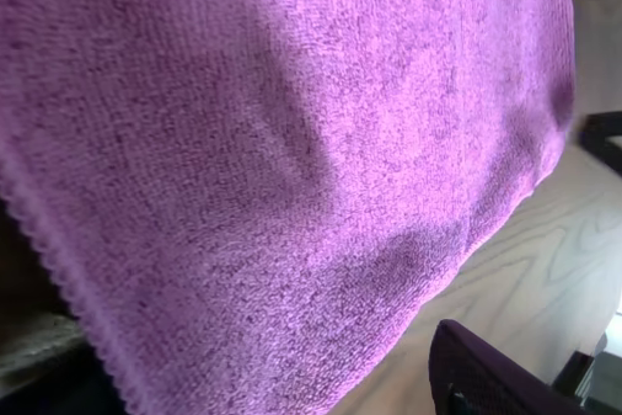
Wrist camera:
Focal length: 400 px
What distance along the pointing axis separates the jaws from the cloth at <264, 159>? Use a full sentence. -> Moving straight along its axis, the tool tip reaches the level of the cloth at <264, 159> after 2.9 cm.
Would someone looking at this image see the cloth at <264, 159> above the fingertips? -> Yes.
